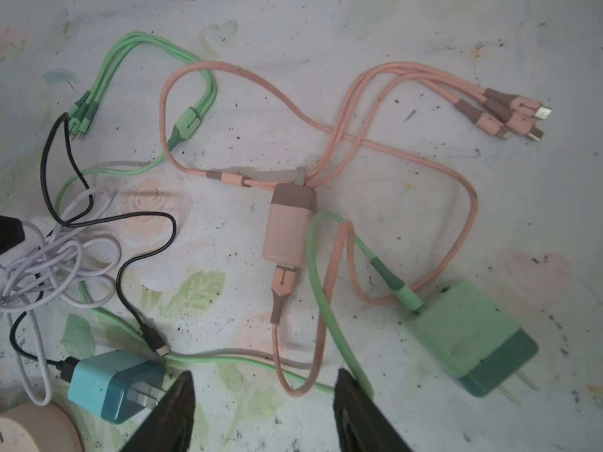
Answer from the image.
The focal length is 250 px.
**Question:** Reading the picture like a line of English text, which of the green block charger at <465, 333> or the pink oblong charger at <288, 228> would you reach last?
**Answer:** the green block charger

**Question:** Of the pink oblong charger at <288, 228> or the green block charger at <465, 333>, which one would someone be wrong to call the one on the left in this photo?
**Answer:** the green block charger

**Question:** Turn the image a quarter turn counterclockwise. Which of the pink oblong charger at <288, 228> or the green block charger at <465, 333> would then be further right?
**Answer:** the green block charger

